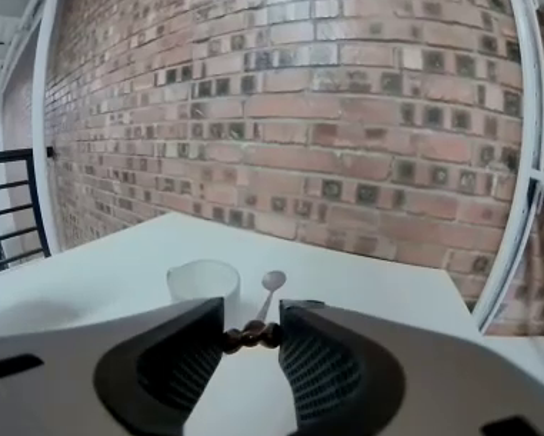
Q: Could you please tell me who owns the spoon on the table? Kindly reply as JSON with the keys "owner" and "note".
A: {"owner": null, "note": "Sorry, the photo can't show who owns the spoon."}
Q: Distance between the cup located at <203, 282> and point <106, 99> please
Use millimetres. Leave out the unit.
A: 1002
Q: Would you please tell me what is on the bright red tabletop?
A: Sorry, the tabletop is actually white.
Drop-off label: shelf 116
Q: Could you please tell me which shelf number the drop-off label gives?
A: Shelf 116.
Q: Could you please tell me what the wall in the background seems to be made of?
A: It seems to be brick.
